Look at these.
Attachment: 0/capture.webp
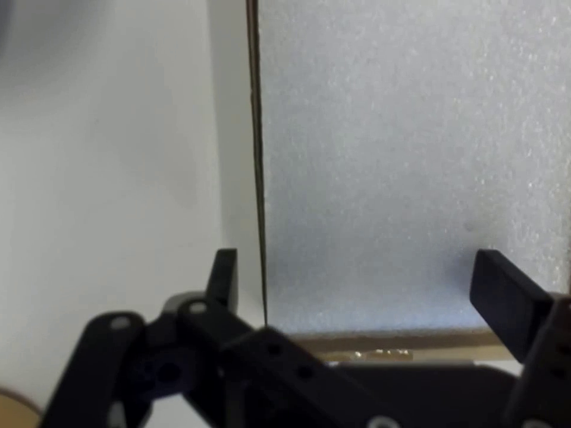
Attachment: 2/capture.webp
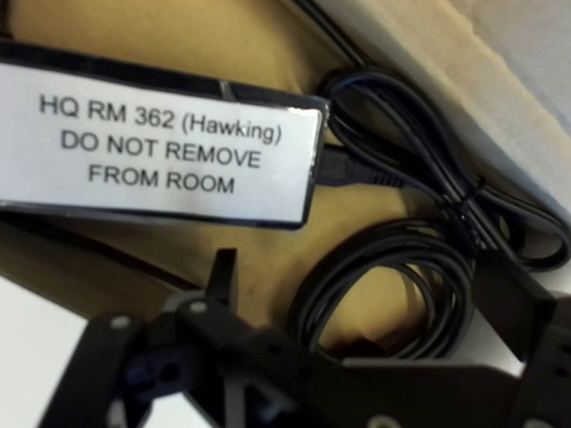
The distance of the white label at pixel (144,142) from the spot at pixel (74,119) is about 0.021 m.
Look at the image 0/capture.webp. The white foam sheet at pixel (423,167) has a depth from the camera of 0.202 m.
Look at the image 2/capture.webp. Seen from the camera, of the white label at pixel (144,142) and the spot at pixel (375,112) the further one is the spot at pixel (375,112).
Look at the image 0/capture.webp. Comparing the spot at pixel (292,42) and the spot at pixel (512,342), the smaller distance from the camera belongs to the spot at pixel (512,342).
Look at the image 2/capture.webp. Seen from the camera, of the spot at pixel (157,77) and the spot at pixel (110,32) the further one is the spot at pixel (110,32).
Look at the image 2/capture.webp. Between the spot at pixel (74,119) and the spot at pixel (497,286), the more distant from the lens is the spot at pixel (497,286).
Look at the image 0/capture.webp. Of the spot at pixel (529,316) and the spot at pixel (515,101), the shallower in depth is the spot at pixel (529,316).
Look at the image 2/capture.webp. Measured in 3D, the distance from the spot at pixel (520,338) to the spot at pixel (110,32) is 0.166 m.
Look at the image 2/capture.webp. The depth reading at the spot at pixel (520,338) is 0.134 m.
